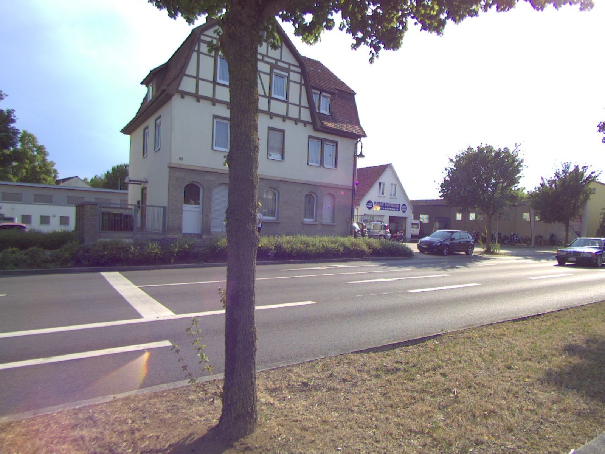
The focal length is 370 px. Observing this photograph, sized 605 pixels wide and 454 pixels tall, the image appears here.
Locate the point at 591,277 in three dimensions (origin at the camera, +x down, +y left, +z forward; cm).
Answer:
(160, -943, 1232)

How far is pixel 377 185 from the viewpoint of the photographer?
127 ft

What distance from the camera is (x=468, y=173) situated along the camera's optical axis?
78.9 ft

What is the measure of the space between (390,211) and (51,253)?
109 ft

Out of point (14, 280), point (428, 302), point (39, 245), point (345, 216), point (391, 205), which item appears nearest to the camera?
point (428, 302)

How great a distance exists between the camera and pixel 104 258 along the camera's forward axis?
12121 mm

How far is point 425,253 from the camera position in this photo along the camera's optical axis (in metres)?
21.2

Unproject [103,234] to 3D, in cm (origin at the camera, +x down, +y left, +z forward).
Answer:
(29, 798, 1483)

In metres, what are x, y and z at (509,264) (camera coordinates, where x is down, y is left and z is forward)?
(1.57, -9.13, 16.56)

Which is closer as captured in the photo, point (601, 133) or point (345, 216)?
point (601, 133)

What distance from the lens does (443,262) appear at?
16678 millimetres

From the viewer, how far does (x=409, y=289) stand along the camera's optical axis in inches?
361

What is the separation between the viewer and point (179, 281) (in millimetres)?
9490

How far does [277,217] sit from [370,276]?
29.2 ft

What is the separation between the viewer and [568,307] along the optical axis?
22.6ft

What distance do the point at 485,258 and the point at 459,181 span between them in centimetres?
707

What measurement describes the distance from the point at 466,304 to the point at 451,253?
1557 centimetres

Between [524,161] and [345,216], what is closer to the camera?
[345,216]

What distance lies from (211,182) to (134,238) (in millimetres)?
5216

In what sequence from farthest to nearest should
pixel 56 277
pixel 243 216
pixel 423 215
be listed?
1. pixel 423 215
2. pixel 56 277
3. pixel 243 216

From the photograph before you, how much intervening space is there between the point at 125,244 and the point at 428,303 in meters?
9.97

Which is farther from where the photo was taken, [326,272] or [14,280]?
[326,272]

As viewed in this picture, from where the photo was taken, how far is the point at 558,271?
14.1m
